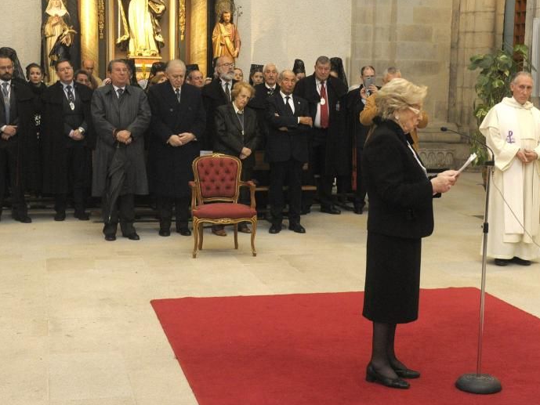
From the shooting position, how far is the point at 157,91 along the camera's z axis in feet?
30.8

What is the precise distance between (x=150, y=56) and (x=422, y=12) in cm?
463

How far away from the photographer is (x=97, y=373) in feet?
16.7

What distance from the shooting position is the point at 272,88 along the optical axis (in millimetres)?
10770

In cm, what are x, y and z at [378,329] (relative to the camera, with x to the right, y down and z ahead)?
(57, 67, 490)

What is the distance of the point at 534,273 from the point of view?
7884 mm

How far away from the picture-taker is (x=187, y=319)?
20.3 feet

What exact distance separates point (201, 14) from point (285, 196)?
5.70 meters

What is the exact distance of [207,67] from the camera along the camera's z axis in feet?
51.1

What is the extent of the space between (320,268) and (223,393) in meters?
3.29

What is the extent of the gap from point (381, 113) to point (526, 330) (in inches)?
84.2

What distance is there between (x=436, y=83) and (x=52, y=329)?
36.8 ft

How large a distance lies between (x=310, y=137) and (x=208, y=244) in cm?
260

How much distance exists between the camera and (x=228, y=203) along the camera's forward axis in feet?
29.0

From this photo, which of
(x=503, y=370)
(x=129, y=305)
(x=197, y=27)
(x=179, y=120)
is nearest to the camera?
(x=503, y=370)

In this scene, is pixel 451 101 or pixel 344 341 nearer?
pixel 344 341

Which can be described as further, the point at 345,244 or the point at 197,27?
the point at 197,27

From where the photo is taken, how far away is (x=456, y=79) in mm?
15902

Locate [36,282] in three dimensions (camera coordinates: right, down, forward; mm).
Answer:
(-1793, 613, 7255)

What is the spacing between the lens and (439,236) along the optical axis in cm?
964

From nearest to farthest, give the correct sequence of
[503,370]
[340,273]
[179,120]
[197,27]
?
[503,370]
[340,273]
[179,120]
[197,27]

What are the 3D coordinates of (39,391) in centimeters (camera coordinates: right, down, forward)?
(-117, 96, 479)
